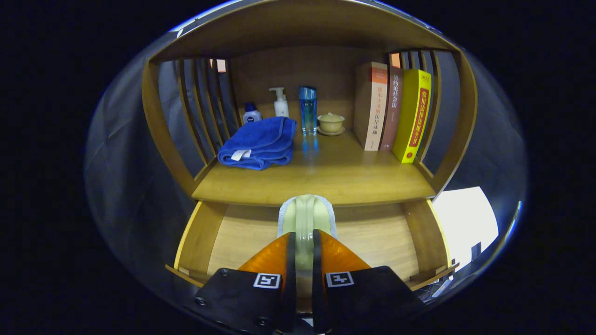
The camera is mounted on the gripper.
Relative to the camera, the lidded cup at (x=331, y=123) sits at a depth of 41.8cm.
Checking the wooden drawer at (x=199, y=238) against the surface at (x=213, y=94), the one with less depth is the wooden drawer at (x=199, y=238).
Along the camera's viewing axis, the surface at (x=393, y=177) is 28.7cm out.
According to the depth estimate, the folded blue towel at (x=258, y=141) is 33.1cm from the camera.
